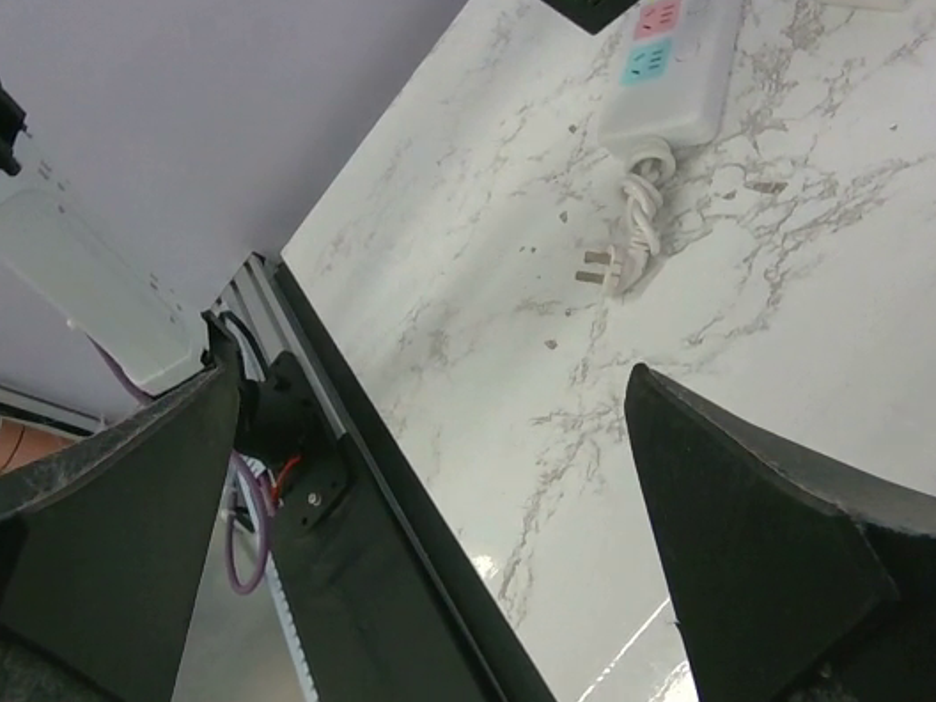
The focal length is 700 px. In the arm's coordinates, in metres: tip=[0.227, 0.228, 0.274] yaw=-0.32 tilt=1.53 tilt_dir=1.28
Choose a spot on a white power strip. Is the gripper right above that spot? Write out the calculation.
White power strip: pixel (663, 103)
Where the gripper would land: (812, 602)
Gap right in the image: about 0.014 m (measured in the arm's xy plane; from this camera angle, the point appears left of the landing spot)
Gap up in the image: about 0.306 m
Image right, in the arm's axes = (cos(yaw), sin(yaw)) = (cos(-0.32), sin(-0.32)) = (0.949, -0.315)
Image up, in the arm's axes = (-sin(yaw), cos(yaw)) = (0.315, 0.949)
Move = gap right * image right + gap up * image up = 0.014 * (0.949, -0.315) + 0.306 * (0.315, 0.949) = (0.110, 0.286) m
New position = tip + move = (0.227, 0.228) + (0.110, 0.286) = (0.337, 0.514) m
Length of the move = sqrt(0.110^2 + 0.286^2) = 0.306 m
Lined up (within 0.02 m)? 0.306 >= 0.02, so no
